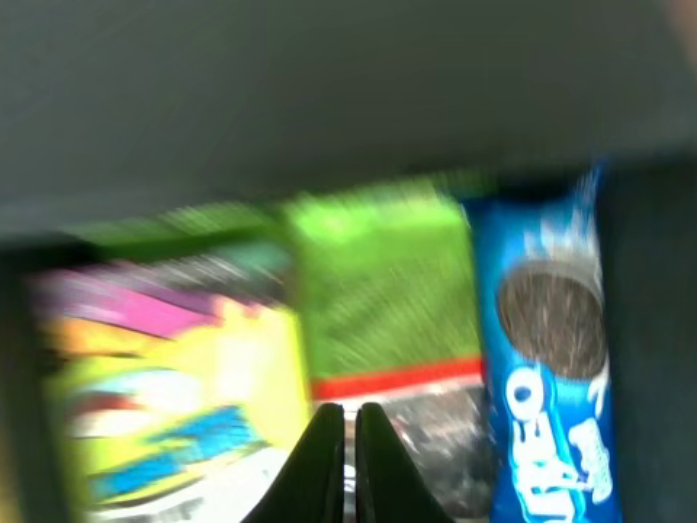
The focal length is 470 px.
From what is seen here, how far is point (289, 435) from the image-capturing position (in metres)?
0.144

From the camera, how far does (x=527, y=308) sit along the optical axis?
15.1cm

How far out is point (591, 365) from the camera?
0.153 m

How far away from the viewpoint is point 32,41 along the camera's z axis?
0.482 feet

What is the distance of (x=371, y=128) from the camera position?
0.376 feet

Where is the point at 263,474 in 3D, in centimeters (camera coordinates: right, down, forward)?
(-2.6, 6.5, 14.4)

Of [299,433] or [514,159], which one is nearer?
[514,159]

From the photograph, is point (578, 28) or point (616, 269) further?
point (616, 269)

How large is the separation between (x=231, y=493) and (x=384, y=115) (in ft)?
0.391

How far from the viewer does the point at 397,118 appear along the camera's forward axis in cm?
11.5

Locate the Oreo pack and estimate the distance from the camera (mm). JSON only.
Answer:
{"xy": [546, 362], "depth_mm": 152}

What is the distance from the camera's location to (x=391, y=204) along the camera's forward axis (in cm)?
17.0

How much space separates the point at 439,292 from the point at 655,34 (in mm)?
98

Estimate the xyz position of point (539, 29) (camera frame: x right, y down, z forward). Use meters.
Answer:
(0.048, -0.058, 0.118)

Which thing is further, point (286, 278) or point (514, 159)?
point (286, 278)

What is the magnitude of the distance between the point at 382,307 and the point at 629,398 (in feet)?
0.311

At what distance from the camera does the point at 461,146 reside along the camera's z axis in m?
0.112

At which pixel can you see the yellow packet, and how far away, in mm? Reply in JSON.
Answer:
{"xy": [169, 385], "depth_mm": 143}

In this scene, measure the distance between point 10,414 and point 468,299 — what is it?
0.145 meters

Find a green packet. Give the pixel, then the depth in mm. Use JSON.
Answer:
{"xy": [378, 291], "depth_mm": 173}
